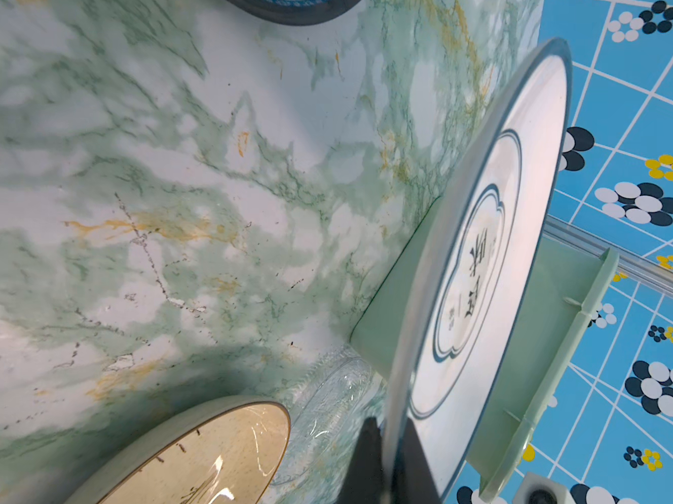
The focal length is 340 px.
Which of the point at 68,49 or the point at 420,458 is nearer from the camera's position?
the point at 420,458

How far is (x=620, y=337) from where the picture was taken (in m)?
0.648

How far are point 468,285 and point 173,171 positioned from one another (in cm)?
14.0

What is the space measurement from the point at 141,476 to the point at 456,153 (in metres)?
0.380

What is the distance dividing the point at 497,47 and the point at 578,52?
0.205 metres

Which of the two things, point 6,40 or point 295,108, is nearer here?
point 6,40

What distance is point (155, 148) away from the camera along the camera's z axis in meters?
0.152

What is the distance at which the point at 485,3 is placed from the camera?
27.7cm

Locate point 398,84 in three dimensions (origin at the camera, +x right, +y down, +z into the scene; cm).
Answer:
(4.7, -11.7, 24.5)

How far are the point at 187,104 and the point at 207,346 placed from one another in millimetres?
138

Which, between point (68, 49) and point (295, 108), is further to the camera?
point (295, 108)

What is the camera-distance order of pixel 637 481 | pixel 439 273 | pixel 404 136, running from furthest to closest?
pixel 637 481 > pixel 404 136 > pixel 439 273

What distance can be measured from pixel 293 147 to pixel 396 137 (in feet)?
0.359

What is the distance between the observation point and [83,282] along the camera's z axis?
0.521 ft

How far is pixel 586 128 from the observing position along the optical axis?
1.686 feet

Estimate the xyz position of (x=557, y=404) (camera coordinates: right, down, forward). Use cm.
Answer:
(45.8, 29.6, 65.4)

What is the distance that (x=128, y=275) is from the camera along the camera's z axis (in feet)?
0.561

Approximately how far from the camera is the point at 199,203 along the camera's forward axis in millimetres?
178

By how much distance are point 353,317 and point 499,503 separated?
0.560 m

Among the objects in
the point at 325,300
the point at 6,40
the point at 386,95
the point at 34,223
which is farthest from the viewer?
the point at 325,300

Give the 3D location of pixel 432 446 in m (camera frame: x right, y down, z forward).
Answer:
(0.043, 0.080, 0.149)

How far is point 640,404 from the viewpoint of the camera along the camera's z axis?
59.8 centimetres

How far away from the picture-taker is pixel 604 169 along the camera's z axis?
0.552m
